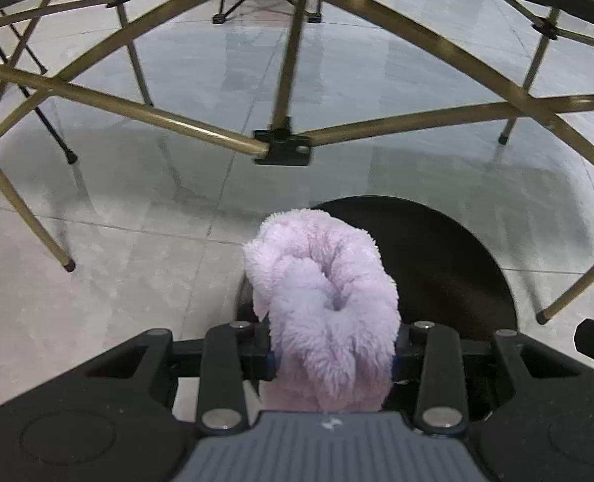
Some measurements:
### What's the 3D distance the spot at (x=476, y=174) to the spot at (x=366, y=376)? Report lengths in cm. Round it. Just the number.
70

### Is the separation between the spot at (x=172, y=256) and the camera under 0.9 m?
Yes.

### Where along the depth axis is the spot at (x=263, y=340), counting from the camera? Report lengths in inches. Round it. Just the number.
4

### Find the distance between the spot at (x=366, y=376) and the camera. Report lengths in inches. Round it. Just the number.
4

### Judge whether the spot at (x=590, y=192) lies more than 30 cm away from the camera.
Yes.

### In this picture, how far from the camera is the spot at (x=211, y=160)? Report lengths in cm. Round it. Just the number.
72

